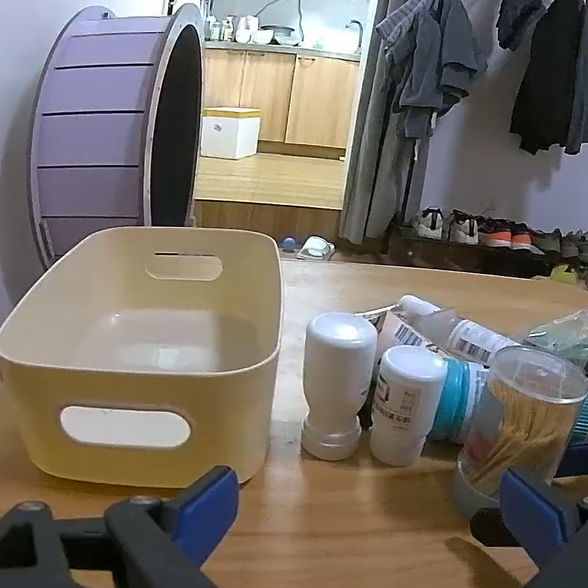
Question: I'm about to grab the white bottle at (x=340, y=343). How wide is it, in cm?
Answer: Approx. 3 centimeters

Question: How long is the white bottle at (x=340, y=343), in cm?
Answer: Approx. 8 centimeters

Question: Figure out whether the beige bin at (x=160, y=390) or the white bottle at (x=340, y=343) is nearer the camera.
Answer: The beige bin

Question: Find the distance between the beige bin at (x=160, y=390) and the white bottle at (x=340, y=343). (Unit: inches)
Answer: Approx. 3 inches

